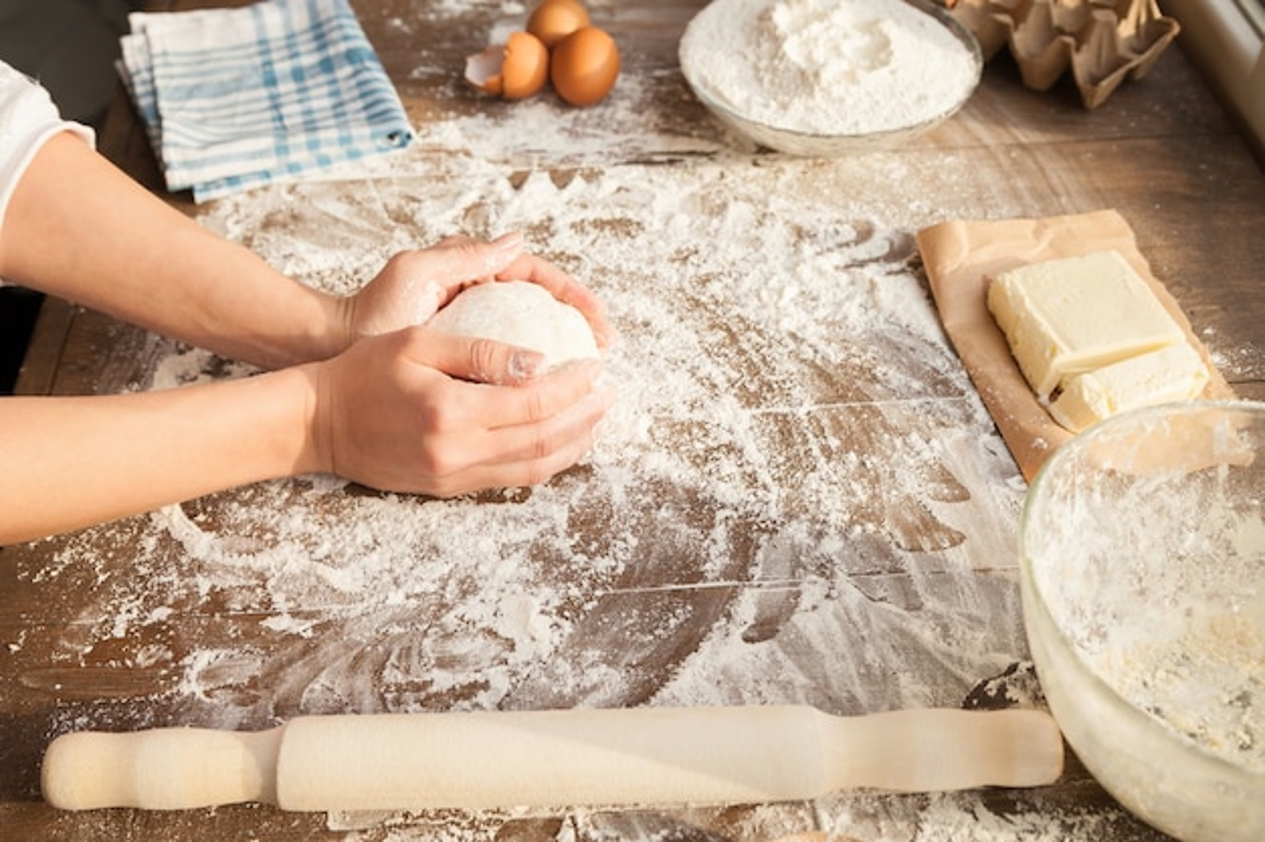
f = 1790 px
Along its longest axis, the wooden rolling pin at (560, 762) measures 40.7 centimeters.
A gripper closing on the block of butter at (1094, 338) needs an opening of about 8.2 centimeters.
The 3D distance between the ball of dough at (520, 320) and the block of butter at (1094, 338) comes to 27.9 centimeters.
